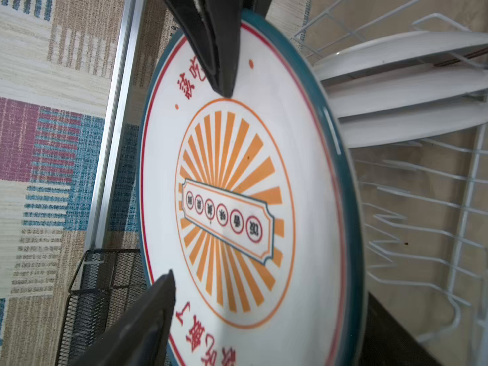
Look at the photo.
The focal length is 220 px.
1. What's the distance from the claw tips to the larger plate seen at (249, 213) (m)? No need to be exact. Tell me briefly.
roughly 0.03 metres
